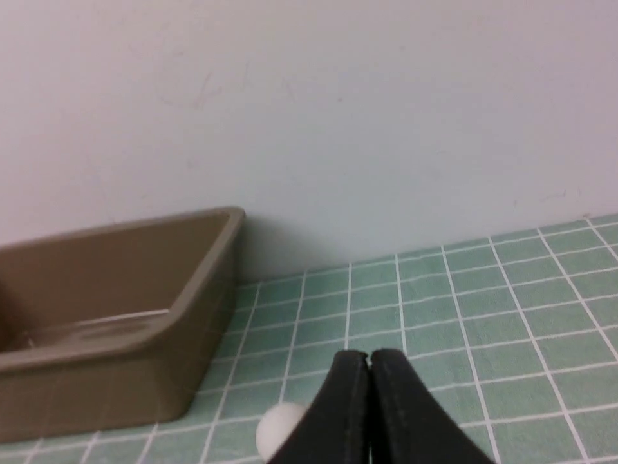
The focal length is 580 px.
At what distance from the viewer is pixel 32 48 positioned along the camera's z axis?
1.799 feet

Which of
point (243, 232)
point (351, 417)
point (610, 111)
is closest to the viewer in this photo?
point (351, 417)

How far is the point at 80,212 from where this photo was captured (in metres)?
0.62

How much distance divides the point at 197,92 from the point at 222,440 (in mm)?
310

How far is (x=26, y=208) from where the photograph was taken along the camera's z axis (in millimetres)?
619

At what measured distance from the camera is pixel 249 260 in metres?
0.62

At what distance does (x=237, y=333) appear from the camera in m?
0.54

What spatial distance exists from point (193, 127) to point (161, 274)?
15.1 cm

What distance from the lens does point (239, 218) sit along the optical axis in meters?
0.55

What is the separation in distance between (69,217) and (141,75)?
0.17 meters

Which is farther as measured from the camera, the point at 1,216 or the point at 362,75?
the point at 1,216

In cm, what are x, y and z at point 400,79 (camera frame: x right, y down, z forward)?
(8.3, -13.8, 52.8)

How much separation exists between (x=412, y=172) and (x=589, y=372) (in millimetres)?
257

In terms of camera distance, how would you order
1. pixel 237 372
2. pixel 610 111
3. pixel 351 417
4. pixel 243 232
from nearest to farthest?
pixel 351 417
pixel 237 372
pixel 610 111
pixel 243 232

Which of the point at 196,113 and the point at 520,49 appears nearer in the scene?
the point at 520,49

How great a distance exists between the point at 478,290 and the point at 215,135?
285 mm

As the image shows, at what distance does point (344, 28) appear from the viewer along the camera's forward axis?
51.4 cm

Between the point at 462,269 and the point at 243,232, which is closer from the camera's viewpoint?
the point at 462,269

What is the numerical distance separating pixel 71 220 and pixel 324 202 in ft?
0.85

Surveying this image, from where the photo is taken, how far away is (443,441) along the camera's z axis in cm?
7.9

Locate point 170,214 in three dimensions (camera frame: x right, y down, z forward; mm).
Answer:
(-140, -17, 607)

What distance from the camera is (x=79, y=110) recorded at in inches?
22.43

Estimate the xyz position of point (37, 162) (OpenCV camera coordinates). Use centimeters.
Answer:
(-26.4, -6.8, 59.6)
